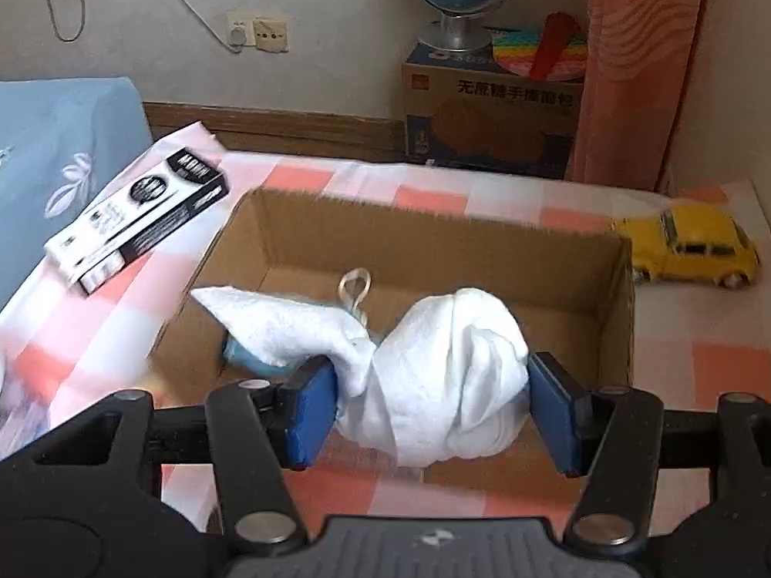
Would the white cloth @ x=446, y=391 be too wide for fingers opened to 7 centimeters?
no
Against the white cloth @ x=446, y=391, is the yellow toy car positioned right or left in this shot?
right
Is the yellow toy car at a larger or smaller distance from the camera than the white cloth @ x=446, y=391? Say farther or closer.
farther
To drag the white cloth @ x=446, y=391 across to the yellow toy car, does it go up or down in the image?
up
